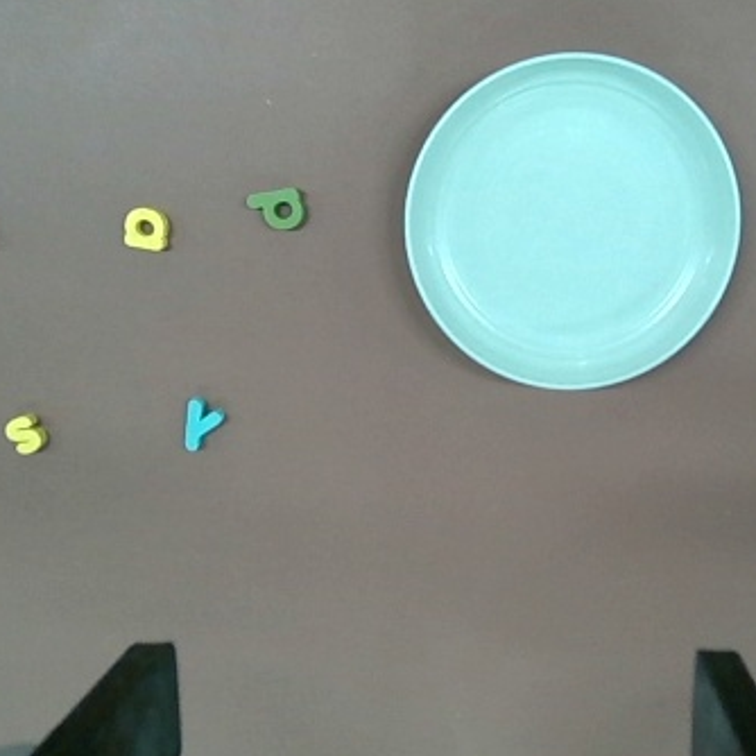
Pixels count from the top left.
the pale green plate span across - 200 mm
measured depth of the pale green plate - 540 mm
